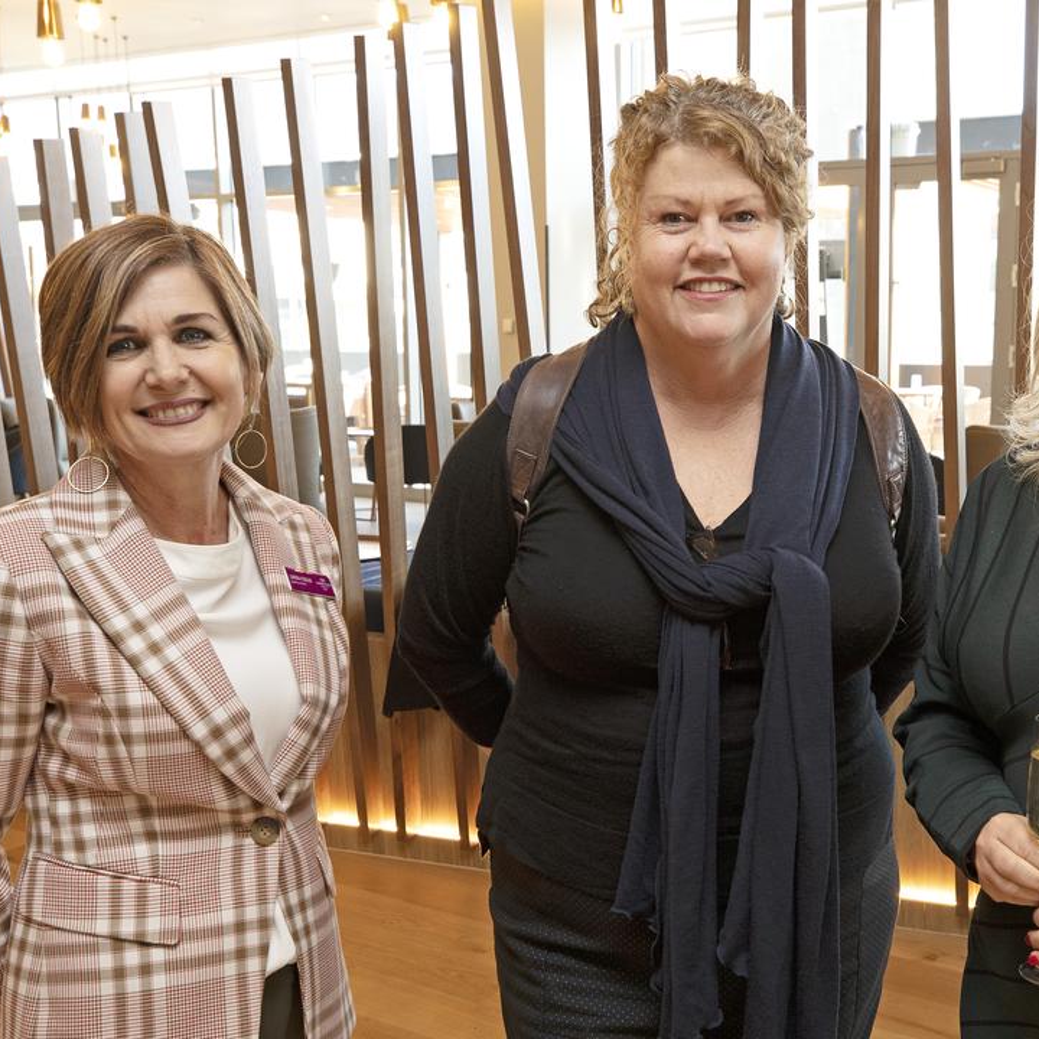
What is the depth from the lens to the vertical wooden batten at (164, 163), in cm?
432.4
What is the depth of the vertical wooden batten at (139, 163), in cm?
442.6
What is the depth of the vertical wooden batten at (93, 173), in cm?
447.7
